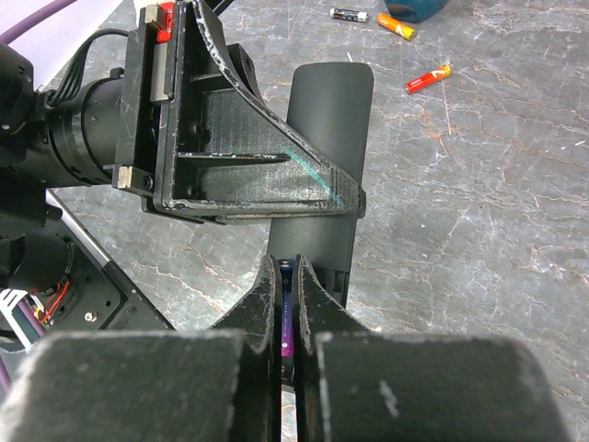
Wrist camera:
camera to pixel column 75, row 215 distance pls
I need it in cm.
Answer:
41.6 cm or so.
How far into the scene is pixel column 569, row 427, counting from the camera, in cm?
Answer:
Approximately 24.9 cm.
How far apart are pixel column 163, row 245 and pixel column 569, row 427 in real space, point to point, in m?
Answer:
roughly 0.370 m
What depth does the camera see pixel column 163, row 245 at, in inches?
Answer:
About 14.7 in from the camera.
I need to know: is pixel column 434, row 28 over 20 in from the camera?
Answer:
No
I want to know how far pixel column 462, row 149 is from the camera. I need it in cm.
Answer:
Estimated at 32.4 cm.
